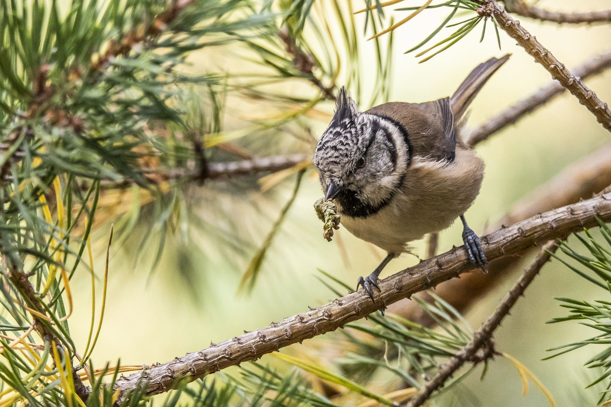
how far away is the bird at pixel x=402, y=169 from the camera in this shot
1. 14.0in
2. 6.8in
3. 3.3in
2

